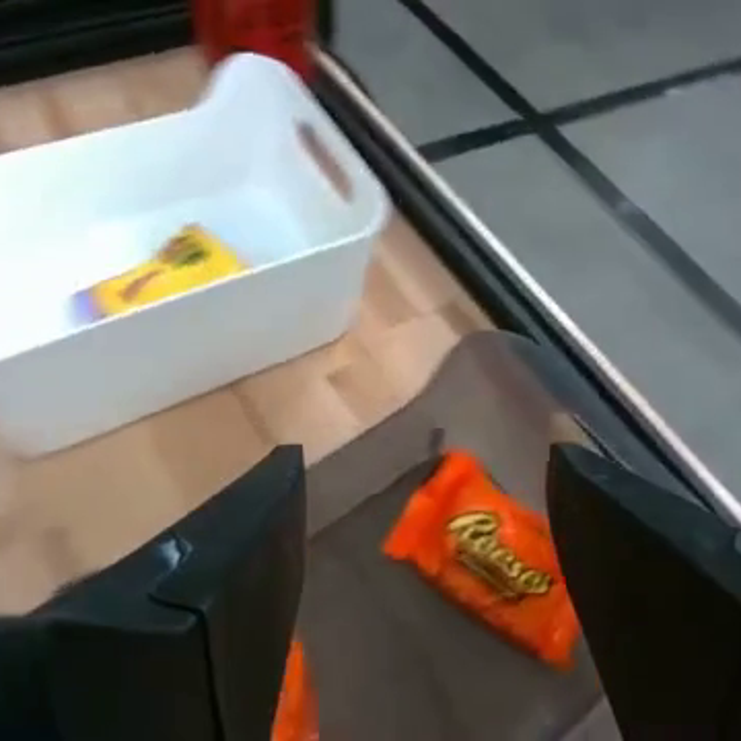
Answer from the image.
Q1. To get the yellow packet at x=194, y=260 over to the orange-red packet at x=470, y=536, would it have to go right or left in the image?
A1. right

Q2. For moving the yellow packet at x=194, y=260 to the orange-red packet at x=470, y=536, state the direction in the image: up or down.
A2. down

